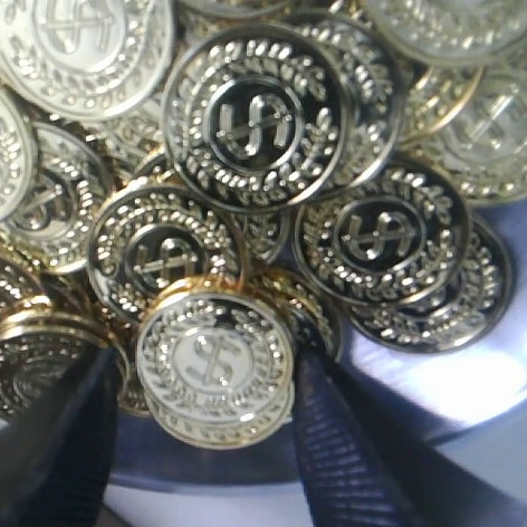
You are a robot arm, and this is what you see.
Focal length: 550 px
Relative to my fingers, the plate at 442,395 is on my right.
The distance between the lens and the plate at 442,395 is 121 millimeters.
